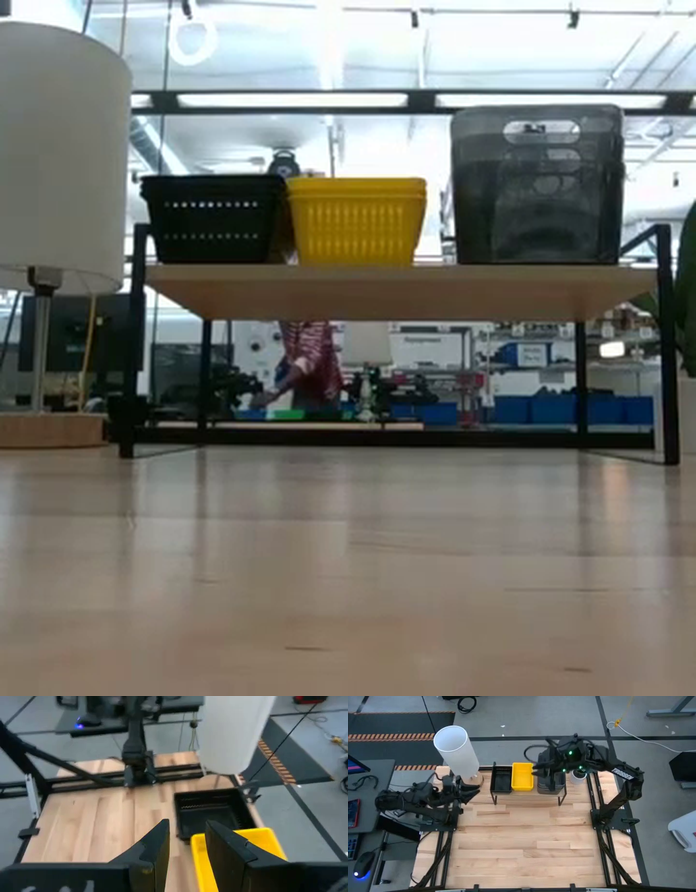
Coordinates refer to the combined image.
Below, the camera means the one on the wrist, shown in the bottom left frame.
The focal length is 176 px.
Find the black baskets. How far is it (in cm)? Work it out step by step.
Location: (211, 813)
Endpoints: (176, 817), (245, 804)
Size in pixels = √((245 − 176)² + (817 − 804)²) = 70 px
True size ≈ 23.6 cm
Depth = focal length × true size / size in pixels = 176 × 23.6 / 70 = 59.3 cm
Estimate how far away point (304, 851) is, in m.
1.458
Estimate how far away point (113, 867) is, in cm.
3.4
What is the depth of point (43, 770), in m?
0.670
